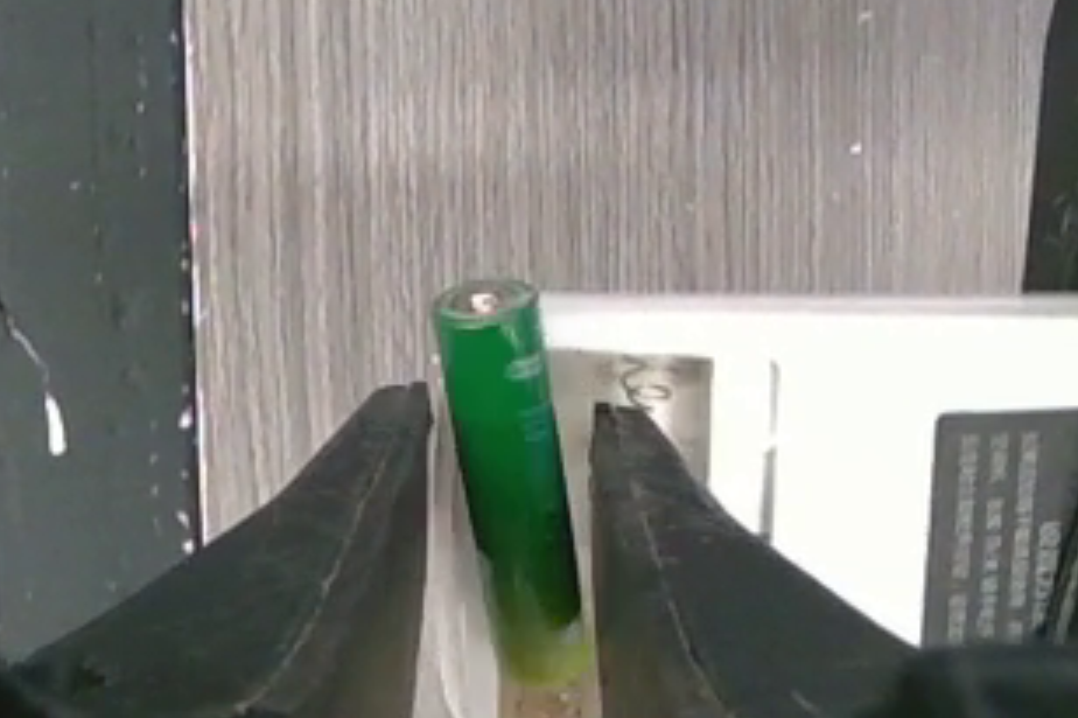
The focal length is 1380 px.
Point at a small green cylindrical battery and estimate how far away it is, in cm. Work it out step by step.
Position in the image: (481, 320)
Opposite edges: (463, 491), (560, 476)
Apparent size = √((560 - 463)² + (491 - 476)²) = 98 px
Physical size ≈ 1.0 cm
Distance from the camera = focal length · physical size / apparent size = 1380 · 1.0 / 98 = 14.1 cm
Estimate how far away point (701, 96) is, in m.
0.35
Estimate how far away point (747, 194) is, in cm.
35.6
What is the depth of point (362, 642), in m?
0.10
